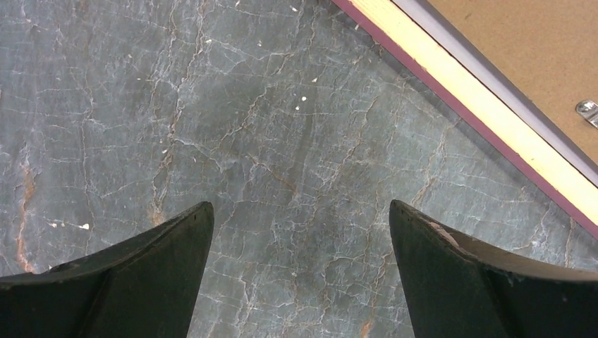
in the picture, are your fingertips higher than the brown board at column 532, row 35 no
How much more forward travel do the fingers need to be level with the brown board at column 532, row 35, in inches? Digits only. 3.8
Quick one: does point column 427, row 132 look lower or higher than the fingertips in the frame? higher
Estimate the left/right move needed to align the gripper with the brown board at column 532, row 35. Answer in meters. right 0.141
